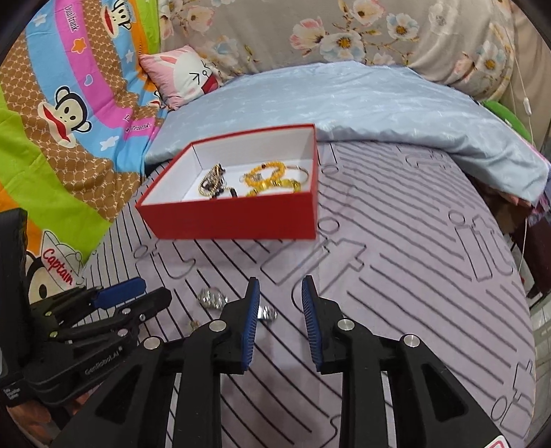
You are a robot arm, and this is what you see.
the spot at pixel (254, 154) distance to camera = 37.3 cm
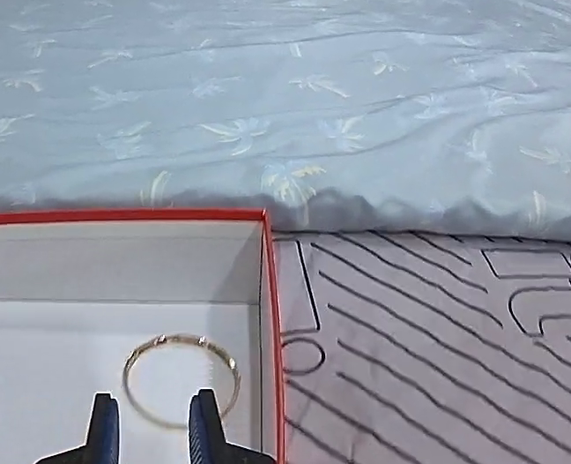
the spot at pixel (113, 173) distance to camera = 34.7 cm
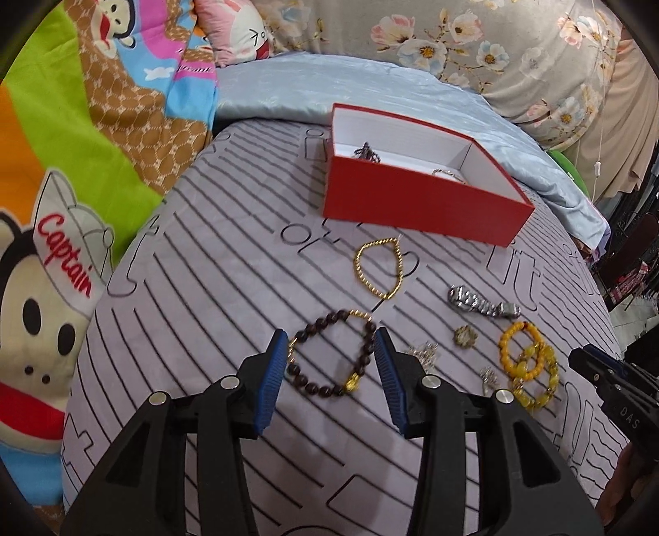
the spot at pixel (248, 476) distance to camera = 10.3 cm
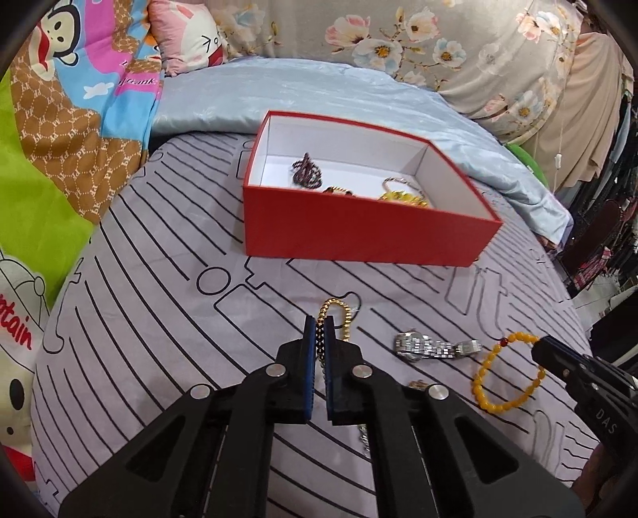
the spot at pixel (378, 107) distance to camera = 49.2 cm
